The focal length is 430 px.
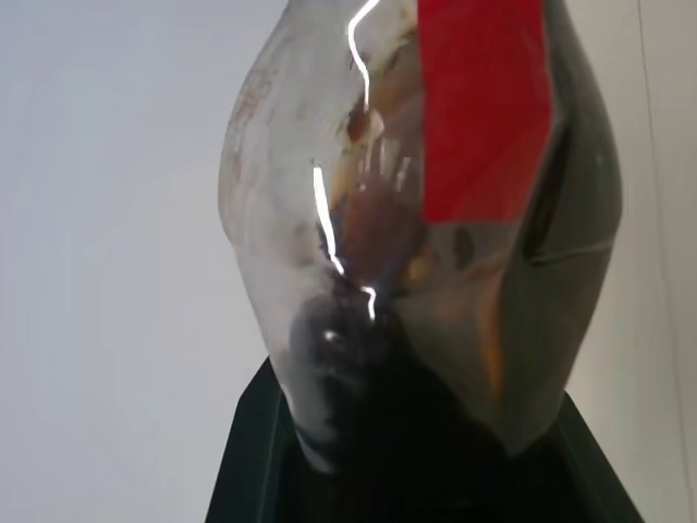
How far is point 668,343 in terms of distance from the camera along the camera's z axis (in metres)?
0.205

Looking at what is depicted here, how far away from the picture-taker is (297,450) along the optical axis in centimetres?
6.2

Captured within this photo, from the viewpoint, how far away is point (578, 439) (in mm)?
69
